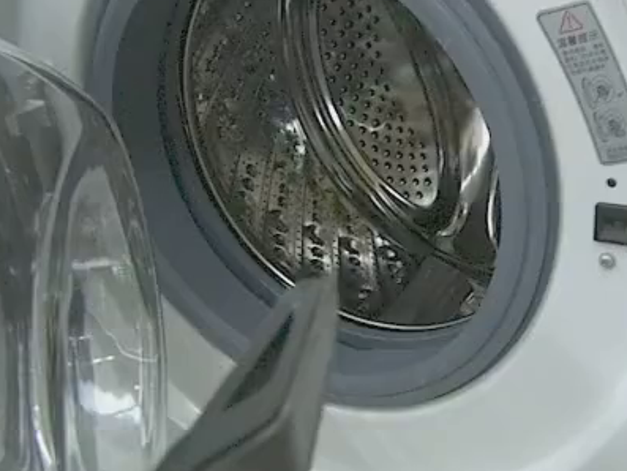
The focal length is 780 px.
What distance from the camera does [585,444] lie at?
17.06 inches

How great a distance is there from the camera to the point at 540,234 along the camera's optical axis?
408 millimetres

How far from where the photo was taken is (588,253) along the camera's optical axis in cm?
39.6

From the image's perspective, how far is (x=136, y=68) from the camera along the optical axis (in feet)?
1.85

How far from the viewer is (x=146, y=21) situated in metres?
0.54

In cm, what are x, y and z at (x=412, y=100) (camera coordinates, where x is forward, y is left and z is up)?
(79.8, -10.3, 14.0)

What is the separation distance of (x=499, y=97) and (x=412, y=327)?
20.6cm

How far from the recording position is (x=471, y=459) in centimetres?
50.4

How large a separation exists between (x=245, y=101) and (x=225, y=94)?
1.11 inches

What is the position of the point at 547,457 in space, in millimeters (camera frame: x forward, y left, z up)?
(462, -144, -139)

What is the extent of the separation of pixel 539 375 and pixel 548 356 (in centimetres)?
1.6

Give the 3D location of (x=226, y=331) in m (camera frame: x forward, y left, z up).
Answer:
(0.587, 0.061, -0.070)

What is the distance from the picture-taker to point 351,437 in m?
0.56

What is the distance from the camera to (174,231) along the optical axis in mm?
602

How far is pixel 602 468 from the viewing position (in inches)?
16.71
